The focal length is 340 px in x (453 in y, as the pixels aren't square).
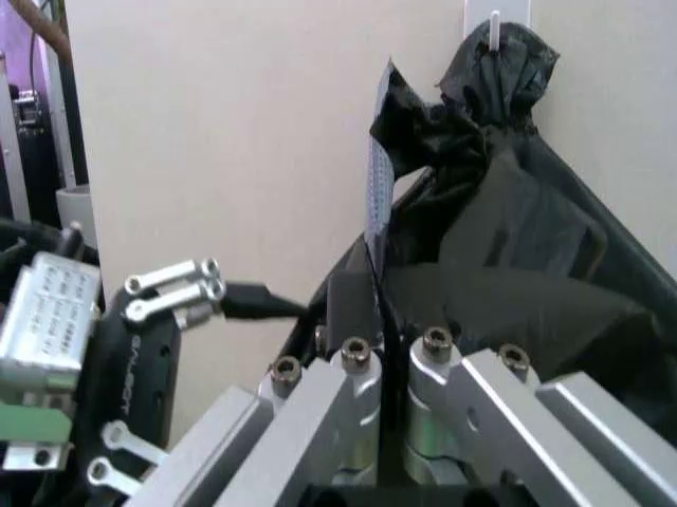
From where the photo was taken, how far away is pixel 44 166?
1055 millimetres

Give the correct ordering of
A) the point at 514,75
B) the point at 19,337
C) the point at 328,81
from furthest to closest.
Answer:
the point at 328,81
the point at 514,75
the point at 19,337

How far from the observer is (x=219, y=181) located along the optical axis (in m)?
0.447

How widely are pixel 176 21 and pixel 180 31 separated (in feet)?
0.035

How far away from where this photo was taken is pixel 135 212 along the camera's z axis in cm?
52.6

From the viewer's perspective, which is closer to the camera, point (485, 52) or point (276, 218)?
point (485, 52)

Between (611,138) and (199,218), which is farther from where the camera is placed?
(199,218)

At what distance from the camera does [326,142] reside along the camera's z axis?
37.5cm

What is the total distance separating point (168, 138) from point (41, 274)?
14.37 inches

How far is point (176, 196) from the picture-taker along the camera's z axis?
486mm

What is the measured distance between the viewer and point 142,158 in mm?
503

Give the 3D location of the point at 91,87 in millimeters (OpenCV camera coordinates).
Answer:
(-376, -196, 526)

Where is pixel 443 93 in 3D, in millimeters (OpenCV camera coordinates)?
(92, -103, 289)

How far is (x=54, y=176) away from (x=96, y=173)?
2.426 feet

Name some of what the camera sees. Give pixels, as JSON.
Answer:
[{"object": "bag", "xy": [379, 306]}]

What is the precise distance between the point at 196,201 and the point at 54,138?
37.49 inches

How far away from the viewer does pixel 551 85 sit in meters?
0.281

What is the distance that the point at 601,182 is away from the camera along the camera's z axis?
276mm
